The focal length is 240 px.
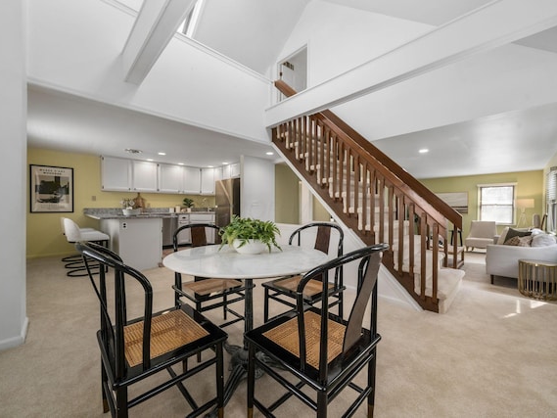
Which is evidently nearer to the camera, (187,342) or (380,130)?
(187,342)

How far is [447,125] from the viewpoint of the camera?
2.84 m

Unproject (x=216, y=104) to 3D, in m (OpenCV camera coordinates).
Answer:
(-0.84, -1.42, 3.20)

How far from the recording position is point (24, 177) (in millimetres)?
1815

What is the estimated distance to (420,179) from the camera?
7.85 meters

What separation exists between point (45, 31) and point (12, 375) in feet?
8.73

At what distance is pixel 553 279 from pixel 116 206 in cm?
803

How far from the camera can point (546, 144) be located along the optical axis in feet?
12.7

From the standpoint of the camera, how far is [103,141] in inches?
154

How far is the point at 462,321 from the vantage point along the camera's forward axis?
2.17m

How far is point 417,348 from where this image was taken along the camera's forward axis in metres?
1.75

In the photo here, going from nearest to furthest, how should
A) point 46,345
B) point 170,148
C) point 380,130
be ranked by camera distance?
point 46,345 → point 380,130 → point 170,148

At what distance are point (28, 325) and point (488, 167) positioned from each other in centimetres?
855

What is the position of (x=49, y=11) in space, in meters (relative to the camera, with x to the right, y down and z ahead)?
(-2.00, -1.73, 2.05)

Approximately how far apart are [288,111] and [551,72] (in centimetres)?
266

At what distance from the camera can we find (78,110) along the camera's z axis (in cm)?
261

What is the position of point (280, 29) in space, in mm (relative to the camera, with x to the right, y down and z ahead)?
(38, -3704, 4892)

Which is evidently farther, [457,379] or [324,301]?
[457,379]

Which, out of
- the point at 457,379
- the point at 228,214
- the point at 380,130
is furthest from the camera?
the point at 228,214

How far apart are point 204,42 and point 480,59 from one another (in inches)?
195

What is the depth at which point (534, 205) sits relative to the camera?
20.7ft

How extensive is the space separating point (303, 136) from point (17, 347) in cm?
349

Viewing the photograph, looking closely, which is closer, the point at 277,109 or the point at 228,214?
the point at 277,109
